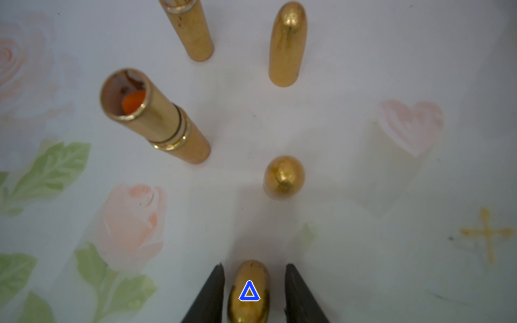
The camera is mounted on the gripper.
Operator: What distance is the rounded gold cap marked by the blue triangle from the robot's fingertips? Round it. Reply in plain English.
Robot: Distance from the fingertips to the rounded gold cap marked by the blue triangle: 2 centimetres.
